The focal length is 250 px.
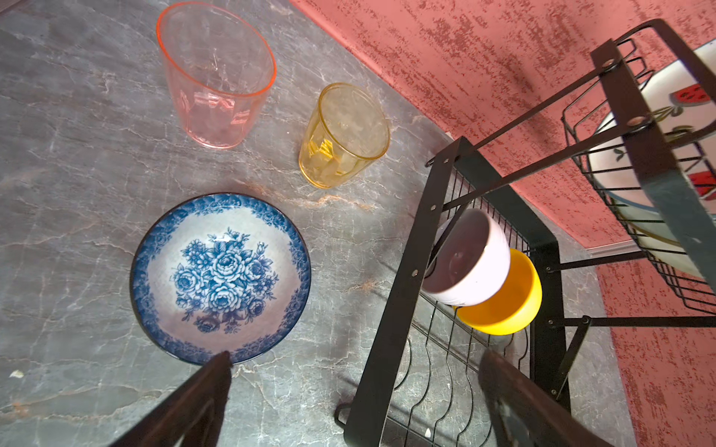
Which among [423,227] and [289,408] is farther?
[423,227]

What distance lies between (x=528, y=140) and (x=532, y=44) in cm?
18.7

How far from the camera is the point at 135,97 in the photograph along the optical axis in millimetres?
239

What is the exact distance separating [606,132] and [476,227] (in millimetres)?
132

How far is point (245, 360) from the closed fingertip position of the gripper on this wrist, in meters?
0.113

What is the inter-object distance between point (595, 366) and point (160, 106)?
862mm

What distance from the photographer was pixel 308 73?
1.207 feet

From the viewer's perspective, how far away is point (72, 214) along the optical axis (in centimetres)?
19.1

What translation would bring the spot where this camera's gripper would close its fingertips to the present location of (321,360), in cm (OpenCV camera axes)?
(-3.3, 7.9, 15.8)

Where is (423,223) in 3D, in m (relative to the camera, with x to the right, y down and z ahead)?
(0.087, 0.002, 0.323)

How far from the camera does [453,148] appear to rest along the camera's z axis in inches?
15.32

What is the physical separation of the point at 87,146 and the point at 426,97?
49.6cm

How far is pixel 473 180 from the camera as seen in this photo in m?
0.450

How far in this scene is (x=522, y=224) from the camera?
474mm

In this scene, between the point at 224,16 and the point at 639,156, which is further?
the point at 224,16

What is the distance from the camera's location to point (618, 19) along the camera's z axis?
1.117 feet

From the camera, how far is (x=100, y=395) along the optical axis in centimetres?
17.1

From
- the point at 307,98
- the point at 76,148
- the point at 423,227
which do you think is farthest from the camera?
the point at 307,98

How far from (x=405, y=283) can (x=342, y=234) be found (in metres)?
0.093

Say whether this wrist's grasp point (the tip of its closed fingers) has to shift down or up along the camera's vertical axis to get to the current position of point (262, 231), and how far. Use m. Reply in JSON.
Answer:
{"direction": "up", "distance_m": 0.042}

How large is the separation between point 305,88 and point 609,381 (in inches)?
32.58

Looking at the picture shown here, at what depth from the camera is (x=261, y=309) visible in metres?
0.223

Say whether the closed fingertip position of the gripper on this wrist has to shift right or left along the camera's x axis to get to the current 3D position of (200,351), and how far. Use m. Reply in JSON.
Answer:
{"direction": "left", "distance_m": 0.103}

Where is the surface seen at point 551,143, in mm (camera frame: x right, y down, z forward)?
(401, -151, 514)

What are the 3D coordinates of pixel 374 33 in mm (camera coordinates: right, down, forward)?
(34, -301, 429)

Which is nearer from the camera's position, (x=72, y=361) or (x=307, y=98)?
(x=72, y=361)

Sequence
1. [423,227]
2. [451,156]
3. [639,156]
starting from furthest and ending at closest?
[451,156]
[423,227]
[639,156]
